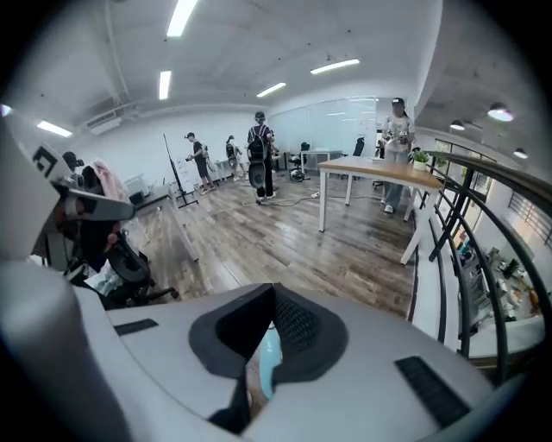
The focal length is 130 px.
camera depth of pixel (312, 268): 107.5 centimetres
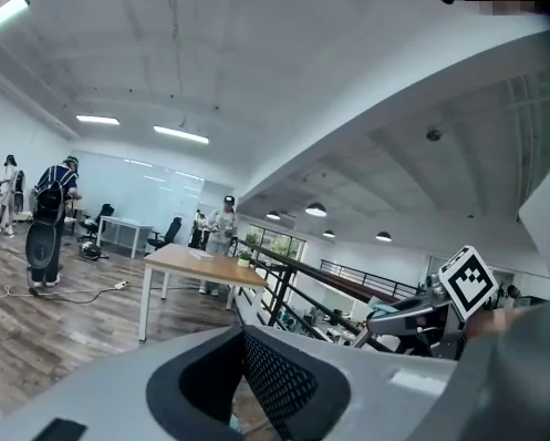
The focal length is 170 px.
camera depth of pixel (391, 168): 376.5 centimetres
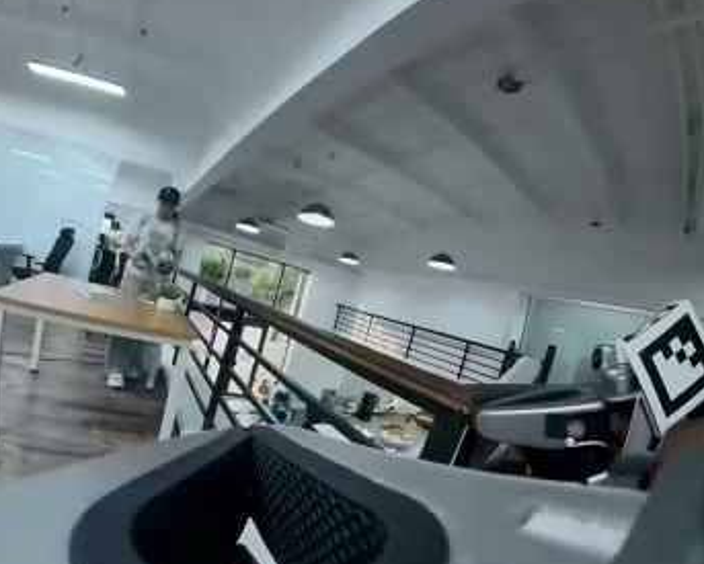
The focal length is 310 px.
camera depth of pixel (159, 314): 152.6 centimetres
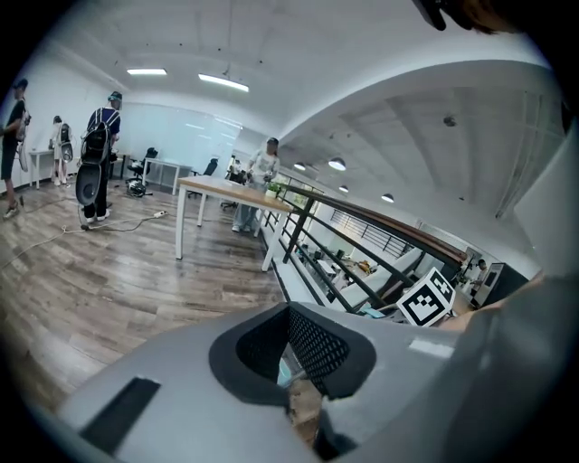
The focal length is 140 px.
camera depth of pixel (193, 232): 165.6 centimetres
